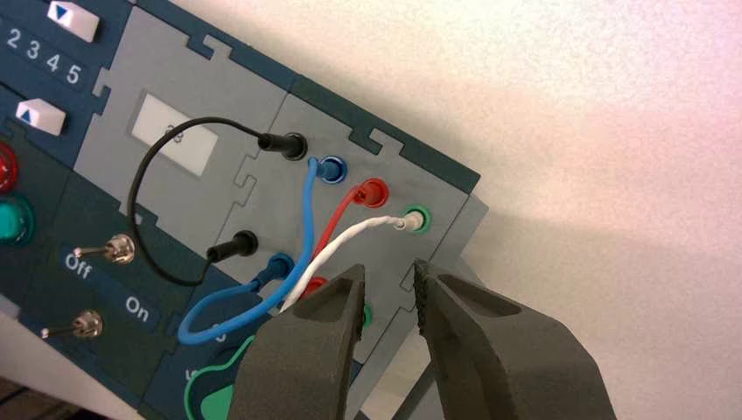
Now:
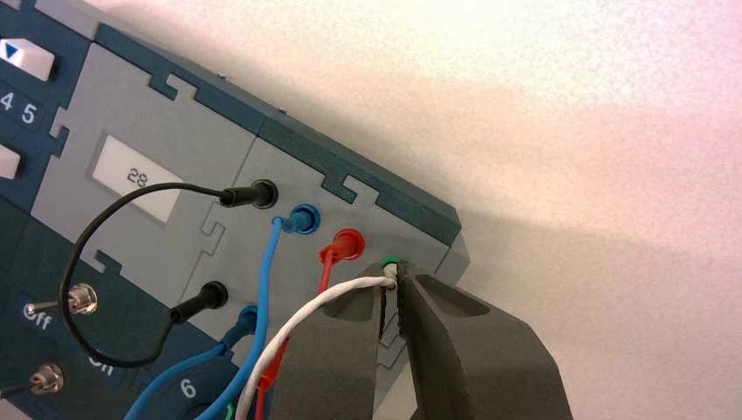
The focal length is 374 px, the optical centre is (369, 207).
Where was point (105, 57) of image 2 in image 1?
[146, 20]
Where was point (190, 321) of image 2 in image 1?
[222, 266]
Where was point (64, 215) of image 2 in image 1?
[104, 170]
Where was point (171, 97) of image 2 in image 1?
[208, 56]
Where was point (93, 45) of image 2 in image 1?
[134, 9]
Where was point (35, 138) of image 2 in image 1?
[79, 97]
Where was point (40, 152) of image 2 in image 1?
[83, 110]
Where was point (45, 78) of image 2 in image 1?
[89, 39]
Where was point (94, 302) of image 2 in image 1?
[131, 252]
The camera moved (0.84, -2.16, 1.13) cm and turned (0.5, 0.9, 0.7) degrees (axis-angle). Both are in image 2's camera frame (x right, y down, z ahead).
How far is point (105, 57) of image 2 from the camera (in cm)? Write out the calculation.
In image 1: (146, 20)
Lens distortion: small
With the camera's turn undone = (146, 20) rotated by (-0.5, -0.9, -0.7) degrees = (137, 25)
Disparity in x = 137 - 105 = 32 px
Pixels from centre = 137 - 369 = -232 px
Depth = (focal length × move right - pixels from centre × move ahead) / disparity = (374 × 0.84 - (-232) × 1.13) / 32 = (314.16 - (-262.16)) / 32 = 576.32 / 32 = 18.0 cm
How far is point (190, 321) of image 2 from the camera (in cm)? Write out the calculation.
In image 1: (222, 266)
Lens distortion: small
With the camera's turn undone = (222, 266) rotated by (-0.5, -0.9, -0.7) degrees = (216, 272)
Disparity in y = 272 - 321 = -49 px
Pixels from centre = 272 - 207 = 65 px
Depth = (focal length × move down - pixels from centre × move ahead) / disparity = (374 × (-2.16) - 65 × 1.13) / (-49) = (-807.84 - 73.45) / (-49) = -881.29 / (-49) = 18.0 cm
